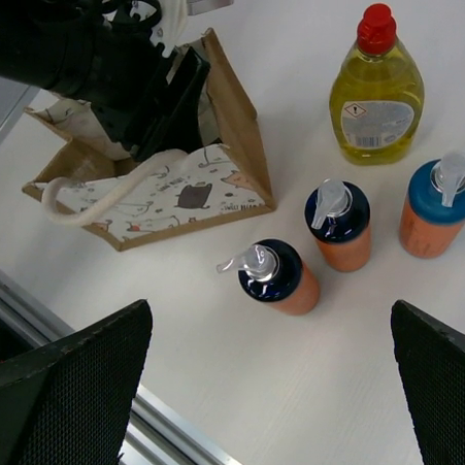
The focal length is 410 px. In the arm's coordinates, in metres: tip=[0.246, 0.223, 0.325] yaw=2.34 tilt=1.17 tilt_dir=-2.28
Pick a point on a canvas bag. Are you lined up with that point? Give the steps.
Canvas bag: at (157, 197)
Where the gripper would land if lowered vertically: (332, 349)
Offset right in the picture ≈ -0.174 m
Offset up in the picture ≈ 0.155 m
Picture right, in the arm's axes = (cos(yaw), sin(yaw)) = (cos(2.34), sin(2.34)) = (-0.696, 0.718)
Picture up, in the arm's axes = (-sin(yaw), cos(yaw)) = (-0.718, -0.696)
Move = offset right · picture right + offset up · picture up = -0.174 · (-0.696, 0.718) + 0.155 · (-0.718, -0.696) = (0.010, -0.233) m
New position = tip + move = (0.246, 0.223) + (0.010, -0.233) = (0.256, -0.010) m
Length of the move = √(0.010² + (-0.233)²) = 0.233 m
Lined up (within 0.02 m)? 0.233 ≥ 0.02, so no
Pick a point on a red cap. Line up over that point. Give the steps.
Red cap: at (376, 31)
Where the gripper would land if lowered vertically: (332, 349)
Offset right in the picture ≈ 0.057 m
Offset up in the picture ≈ 0.219 m
Picture right, in the arm's axes = (cos(yaw), sin(yaw)) = (cos(2.34), sin(2.34)) = (-0.696, 0.718)
Picture up, in the arm's axes = (-sin(yaw), cos(yaw)) = (-0.718, -0.696)
Move = offset right · picture right + offset up · picture up = 0.057 · (-0.696, 0.718) + 0.219 · (-0.718, -0.696) = (-0.197, -0.111) m
New position = tip + move = (0.246, 0.223) + (-0.197, -0.111) = (0.049, 0.112) m
Length of the move = √((-0.197)² + (-0.111)²) = 0.226 m
Lined up before moving (within 0.02 m)? 0.226 ≥ 0.02, so no
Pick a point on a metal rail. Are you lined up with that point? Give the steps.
Metal rail: at (188, 444)
Where the gripper would land if lowered vertically: (332, 349)
Offset right in the picture ≈ -0.166 m
Offset up in the picture ≈ -0.104 m
Picture right, in the arm's axes = (cos(yaw), sin(yaw)) = (cos(2.34), sin(2.34)) = (-0.696, 0.718)
Picture up, in the arm's axes = (-sin(yaw), cos(yaw)) = (-0.718, -0.696)
Move = offset right · picture right + offset up · picture up = -0.166 · (-0.696, 0.718) + (-0.104) · (-0.718, -0.696) = (0.190, -0.047) m
New position = tip + move = (0.246, 0.223) + (0.190, -0.047) = (0.436, 0.176) m
Length of the move = √(0.190² + (-0.047)²) = 0.196 m
Lined up (within 0.02 m)? 0.196 ≥ 0.02, so no
